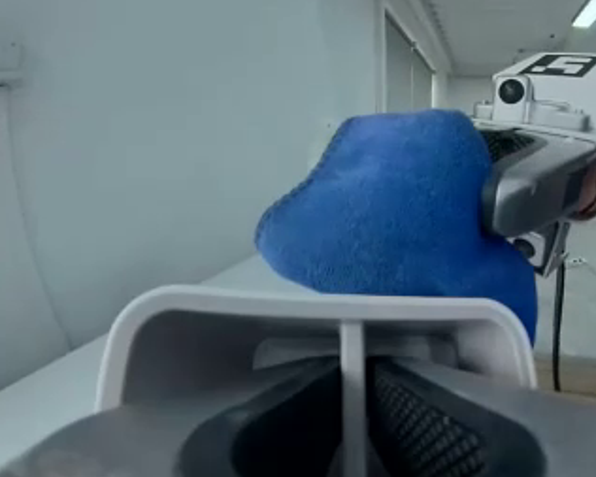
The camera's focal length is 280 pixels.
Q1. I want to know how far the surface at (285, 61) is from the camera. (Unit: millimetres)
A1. approximately 948 mm

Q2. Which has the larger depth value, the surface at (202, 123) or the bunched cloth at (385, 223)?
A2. the surface at (202, 123)

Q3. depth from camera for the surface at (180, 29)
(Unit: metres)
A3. approximately 0.605 m

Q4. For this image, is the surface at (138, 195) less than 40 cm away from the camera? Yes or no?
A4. no

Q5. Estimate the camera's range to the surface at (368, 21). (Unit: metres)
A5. approximately 1.469 m

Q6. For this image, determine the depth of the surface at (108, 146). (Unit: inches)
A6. approximately 21.9 in

